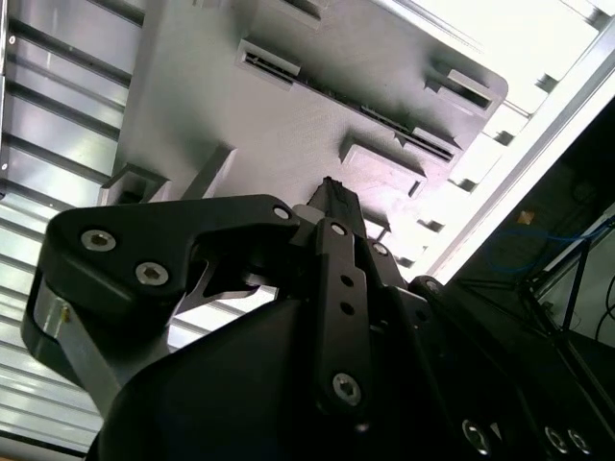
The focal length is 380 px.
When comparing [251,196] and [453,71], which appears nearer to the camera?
[251,196]

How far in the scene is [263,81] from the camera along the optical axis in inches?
9.23

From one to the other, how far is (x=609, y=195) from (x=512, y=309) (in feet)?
1.502

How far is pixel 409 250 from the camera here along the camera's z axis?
0.305 m

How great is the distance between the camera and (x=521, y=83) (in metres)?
0.234

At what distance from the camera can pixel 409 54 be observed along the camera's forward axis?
0.733 feet

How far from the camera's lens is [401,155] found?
25.5 cm

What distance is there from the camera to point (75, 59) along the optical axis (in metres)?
0.239

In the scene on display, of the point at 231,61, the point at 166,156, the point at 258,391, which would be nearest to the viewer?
the point at 258,391

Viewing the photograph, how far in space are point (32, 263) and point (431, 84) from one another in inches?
13.78

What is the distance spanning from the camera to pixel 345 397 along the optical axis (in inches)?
2.56

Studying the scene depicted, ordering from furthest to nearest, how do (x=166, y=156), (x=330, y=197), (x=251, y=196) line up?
(x=166, y=156), (x=330, y=197), (x=251, y=196)

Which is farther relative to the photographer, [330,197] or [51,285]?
[330,197]

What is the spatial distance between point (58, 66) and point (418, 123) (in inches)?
9.22

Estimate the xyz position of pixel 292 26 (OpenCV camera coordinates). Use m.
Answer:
(-0.008, -0.115, 0.217)

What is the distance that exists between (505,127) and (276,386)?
9.69 inches

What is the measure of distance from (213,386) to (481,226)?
0.273 meters

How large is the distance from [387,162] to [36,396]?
46.5 centimetres

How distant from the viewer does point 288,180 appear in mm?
268

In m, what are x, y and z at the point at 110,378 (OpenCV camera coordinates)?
(-0.034, 0.027, 0.067)

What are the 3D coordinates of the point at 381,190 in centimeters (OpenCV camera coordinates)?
(5.3, -2.6, 27.0)

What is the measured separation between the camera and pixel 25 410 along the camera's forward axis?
1.454ft

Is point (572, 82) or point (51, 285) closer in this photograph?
point (51, 285)
